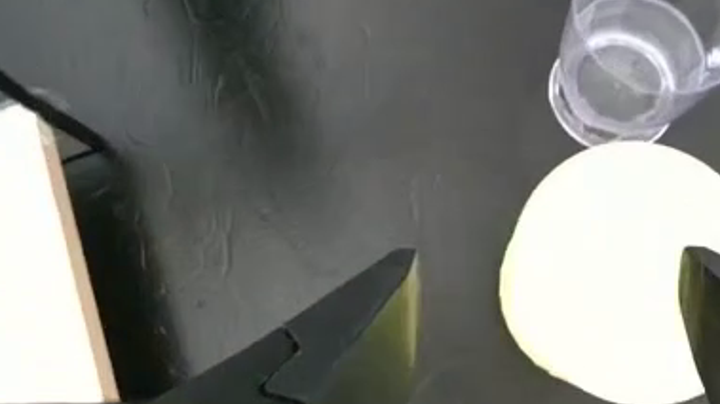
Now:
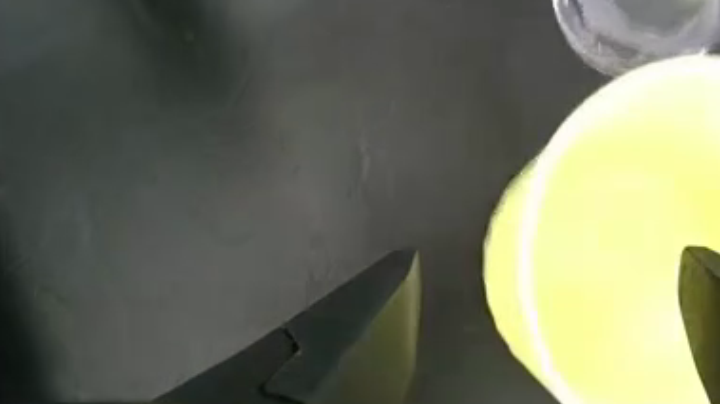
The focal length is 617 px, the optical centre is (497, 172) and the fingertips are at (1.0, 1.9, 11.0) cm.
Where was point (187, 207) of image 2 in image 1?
[291, 246]
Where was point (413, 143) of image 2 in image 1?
[450, 199]
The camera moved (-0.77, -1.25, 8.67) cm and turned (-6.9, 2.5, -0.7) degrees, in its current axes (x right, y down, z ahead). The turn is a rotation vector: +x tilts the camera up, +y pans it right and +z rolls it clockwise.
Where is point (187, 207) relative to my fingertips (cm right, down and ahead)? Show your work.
In image 1: (291, 246)
Lens distortion: small
Corrected for the turn = (291, 246) rotated by (6.9, -2.5, 0.7) degrees = (262, 169)
Shift in x = 262 - 187 = 75 px
Pixels from centre = 262 - 497 = -235 px
Depth = (focal length · move right - pixels from centre · move ahead) / shift = (617 · (-0.77) - (-235) · 8.67) / 75 = (-475.09 - (-2037.45)) / 75 = 1562.36 / 75 = 20.8 cm
Right of the camera = (x - centre x) · depth / focal length = (187 - 497) · 20.8 / 617 = -10.5 cm
Down from the camera = (y - centre y) · depth / focal length = (207 - 172) · 20.8 / 617 = 1.2 cm
Offset = (right, down, depth) - fingertips = (-10.5, 1.2, 20.8) - (1.0, 1.9, 11.0) = (-11.5, -0.7, 9.8) cm
Between the fingers? no
